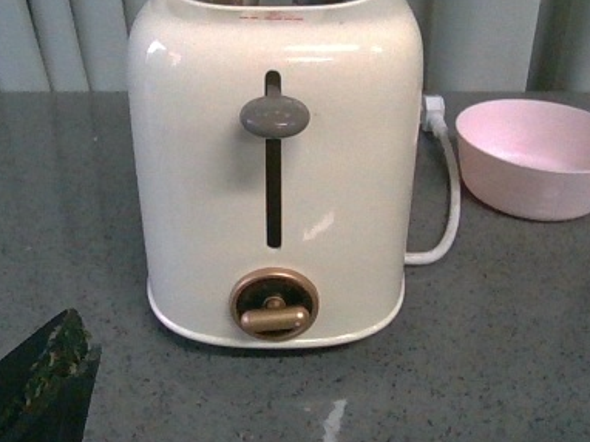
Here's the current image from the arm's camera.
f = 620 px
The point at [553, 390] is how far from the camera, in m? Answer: Around 0.295 m
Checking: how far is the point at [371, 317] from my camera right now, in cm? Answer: Around 29.6 cm
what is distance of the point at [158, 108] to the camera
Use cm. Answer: Around 23.8 cm
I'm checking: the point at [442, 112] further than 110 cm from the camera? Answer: Nope
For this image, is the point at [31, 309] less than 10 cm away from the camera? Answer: Nope
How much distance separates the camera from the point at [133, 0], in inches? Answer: Around 22.2 in
